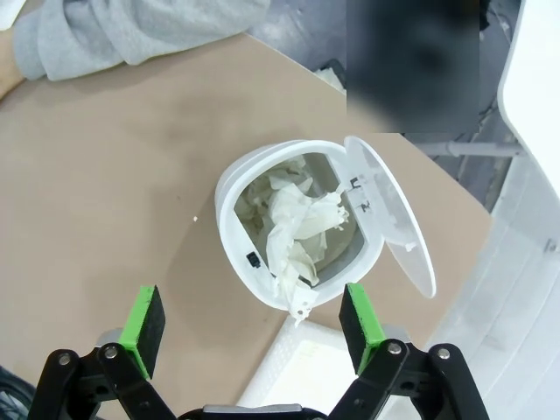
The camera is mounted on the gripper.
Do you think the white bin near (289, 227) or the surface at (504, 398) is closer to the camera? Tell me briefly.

The white bin near (289, 227) is nearer.

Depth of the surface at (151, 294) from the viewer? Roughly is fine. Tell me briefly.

Depth: 125 millimeters.

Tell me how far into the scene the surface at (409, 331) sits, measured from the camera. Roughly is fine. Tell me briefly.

I'd estimate 479 millimeters.

